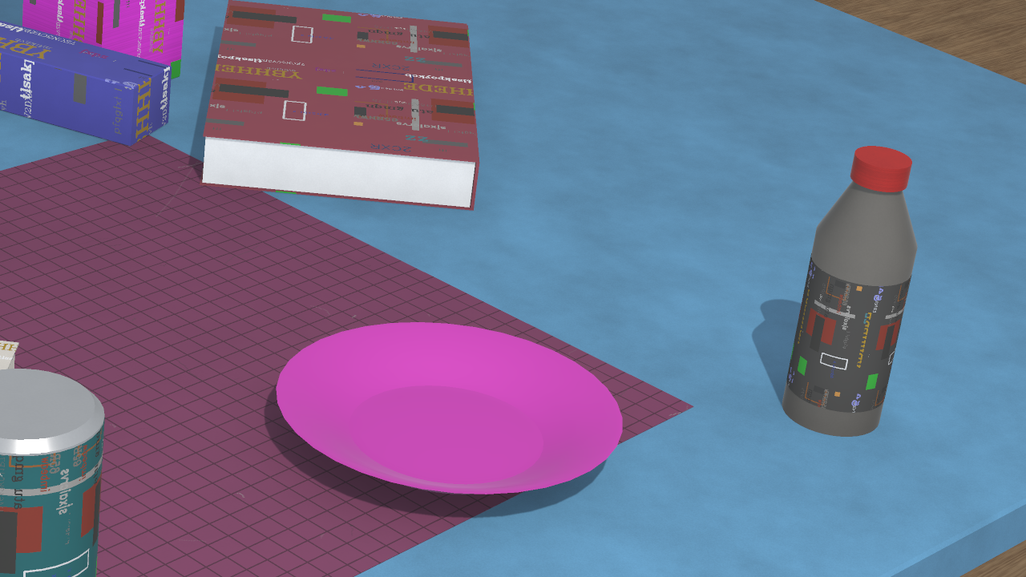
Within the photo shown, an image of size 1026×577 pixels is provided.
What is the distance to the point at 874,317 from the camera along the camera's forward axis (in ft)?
4.037

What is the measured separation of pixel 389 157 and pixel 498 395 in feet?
0.845

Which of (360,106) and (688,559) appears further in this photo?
(360,106)

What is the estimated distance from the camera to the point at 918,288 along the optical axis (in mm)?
1444

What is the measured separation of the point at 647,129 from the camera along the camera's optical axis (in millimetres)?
1627

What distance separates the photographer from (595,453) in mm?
1173

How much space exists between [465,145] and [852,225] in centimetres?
33.2

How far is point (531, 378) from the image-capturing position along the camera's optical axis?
1.249 m

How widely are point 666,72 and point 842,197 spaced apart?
52.2 centimetres

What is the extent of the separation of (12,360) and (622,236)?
42.8 cm

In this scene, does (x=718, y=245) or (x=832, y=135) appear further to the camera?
(x=832, y=135)

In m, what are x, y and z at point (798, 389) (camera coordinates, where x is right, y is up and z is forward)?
(0.153, -0.054, 1.262)

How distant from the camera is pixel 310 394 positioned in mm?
1200

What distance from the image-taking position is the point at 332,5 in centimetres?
177.7

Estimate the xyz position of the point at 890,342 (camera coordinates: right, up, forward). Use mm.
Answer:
(200, -29, 1246)

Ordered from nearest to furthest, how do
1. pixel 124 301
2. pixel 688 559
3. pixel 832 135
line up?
pixel 688 559, pixel 124 301, pixel 832 135

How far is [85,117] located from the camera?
4.903 ft
